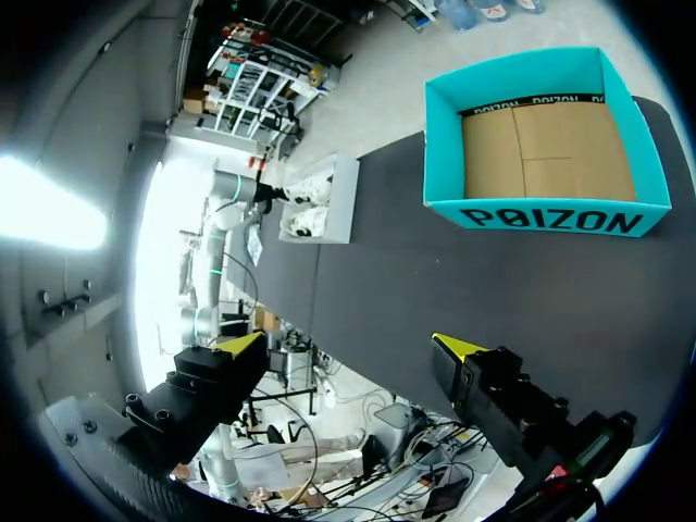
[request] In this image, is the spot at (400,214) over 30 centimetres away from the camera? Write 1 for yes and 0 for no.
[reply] 1
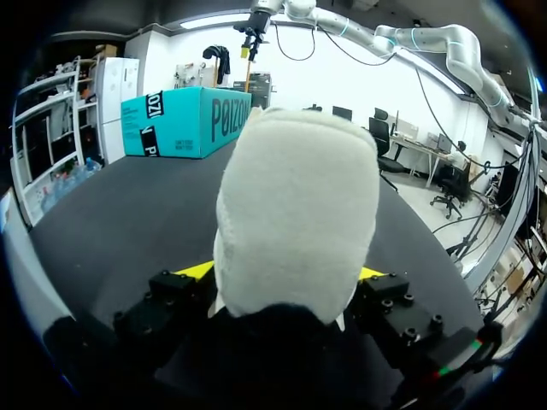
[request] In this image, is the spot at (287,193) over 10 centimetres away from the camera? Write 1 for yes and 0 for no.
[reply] 0
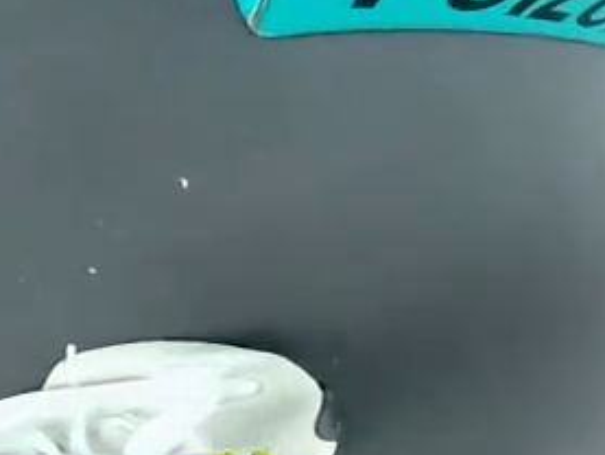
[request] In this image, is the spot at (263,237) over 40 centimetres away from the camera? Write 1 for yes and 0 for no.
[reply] 0
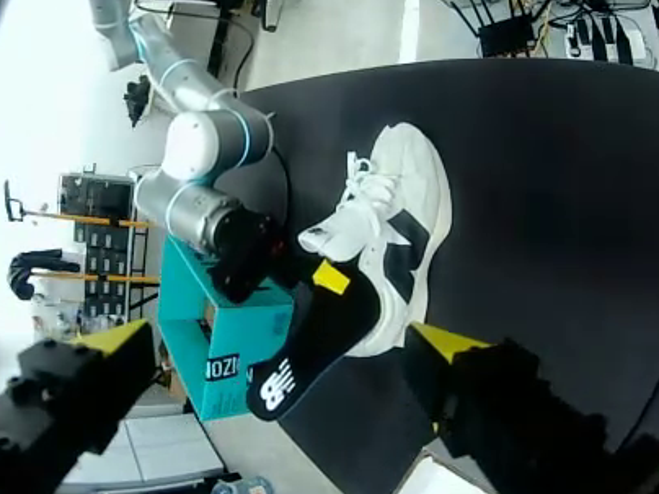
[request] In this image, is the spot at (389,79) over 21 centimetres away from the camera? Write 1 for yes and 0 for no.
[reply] 1
